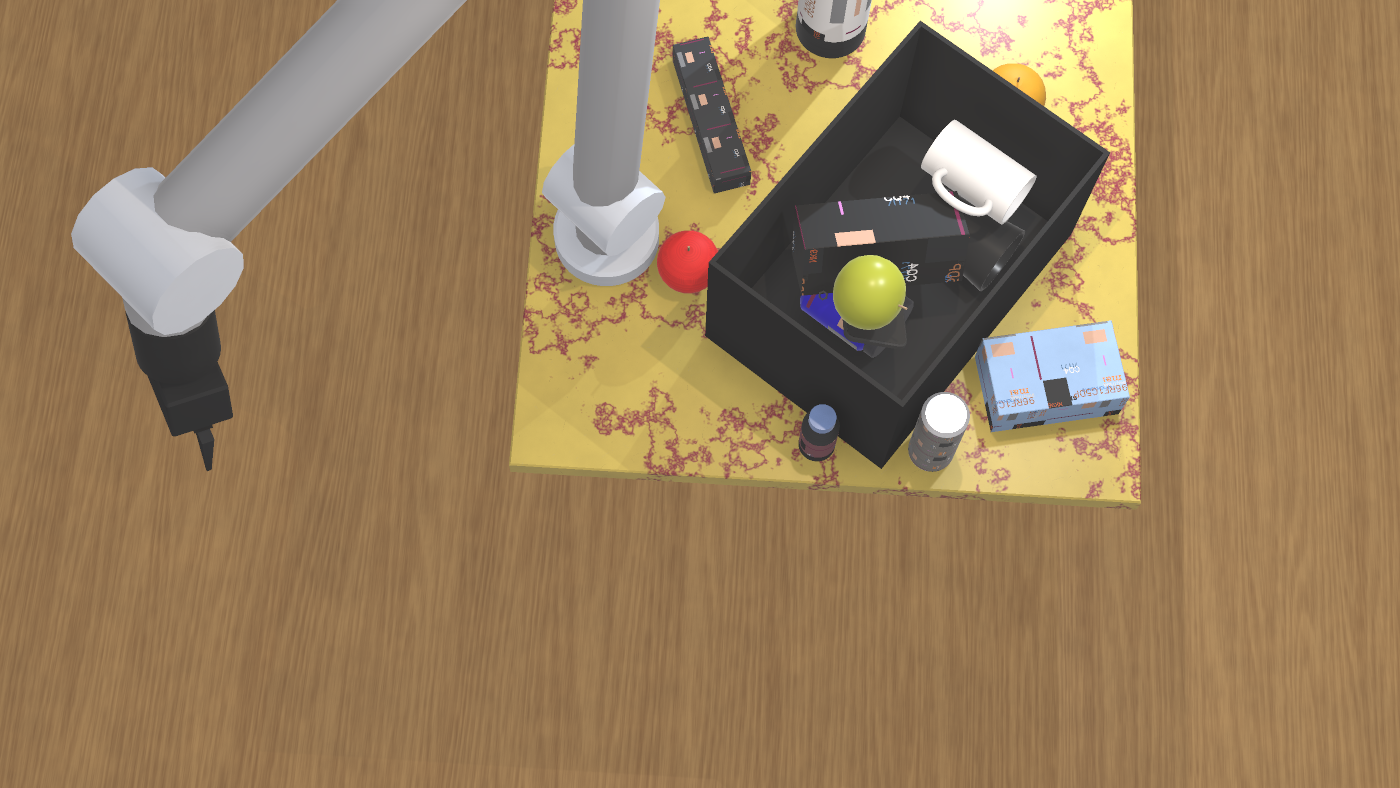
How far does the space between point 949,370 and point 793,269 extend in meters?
0.250

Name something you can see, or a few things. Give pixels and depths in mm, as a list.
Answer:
- mug (976, 174): 2174 mm

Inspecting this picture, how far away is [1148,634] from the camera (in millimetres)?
3063

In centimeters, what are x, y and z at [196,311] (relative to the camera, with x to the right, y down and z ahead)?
(-42.2, -6.9, 163.1)

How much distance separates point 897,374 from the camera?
2273mm

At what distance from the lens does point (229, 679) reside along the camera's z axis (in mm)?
3019

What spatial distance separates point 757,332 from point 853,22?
44.0 cm

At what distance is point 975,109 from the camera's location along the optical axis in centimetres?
224.5

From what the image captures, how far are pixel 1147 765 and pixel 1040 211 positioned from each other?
3.507 ft

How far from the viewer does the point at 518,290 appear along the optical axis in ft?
10.634

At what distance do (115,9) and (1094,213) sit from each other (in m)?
1.891

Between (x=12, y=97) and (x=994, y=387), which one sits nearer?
(x=994, y=387)

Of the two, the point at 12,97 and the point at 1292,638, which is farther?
the point at 12,97

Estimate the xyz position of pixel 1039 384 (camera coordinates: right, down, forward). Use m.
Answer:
(0.386, -0.011, 2.209)

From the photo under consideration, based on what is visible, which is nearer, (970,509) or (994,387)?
(994,387)

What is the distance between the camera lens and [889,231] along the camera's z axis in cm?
214.7

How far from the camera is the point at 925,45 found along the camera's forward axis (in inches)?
86.89

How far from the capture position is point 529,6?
3419mm
